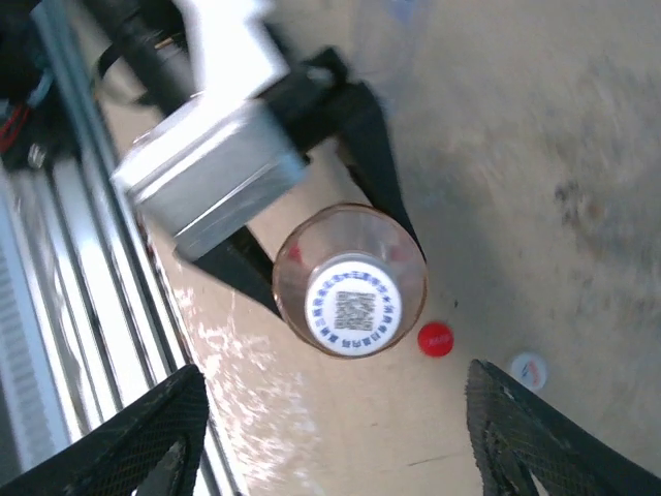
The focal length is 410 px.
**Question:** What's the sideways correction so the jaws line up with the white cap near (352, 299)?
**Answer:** Something like 0.2in right.

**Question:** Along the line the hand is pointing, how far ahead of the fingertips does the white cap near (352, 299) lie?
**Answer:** Around 1.2in forward.

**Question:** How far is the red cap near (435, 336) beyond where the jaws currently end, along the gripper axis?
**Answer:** Close to 8.2in.

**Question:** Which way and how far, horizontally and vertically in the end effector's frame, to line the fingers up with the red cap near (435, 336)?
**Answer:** It's 3.4in right and 6.3in down.

